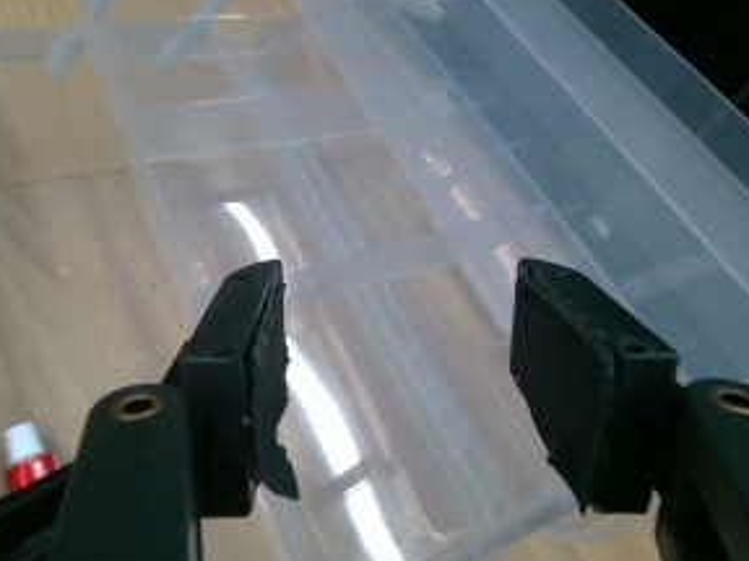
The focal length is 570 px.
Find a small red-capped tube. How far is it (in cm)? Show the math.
Pixel: (29, 455)
Opposite edges: (9, 457), (53, 457)
Size in the image = 53 − 9 = 44 px
Physical size ≈ 1.8 cm
Depth = focal length × physical size / size in the image = 570 × 1.8 / 44 = 23.3 cm
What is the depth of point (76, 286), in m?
0.32
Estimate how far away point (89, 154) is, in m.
0.38
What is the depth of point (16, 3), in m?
0.44
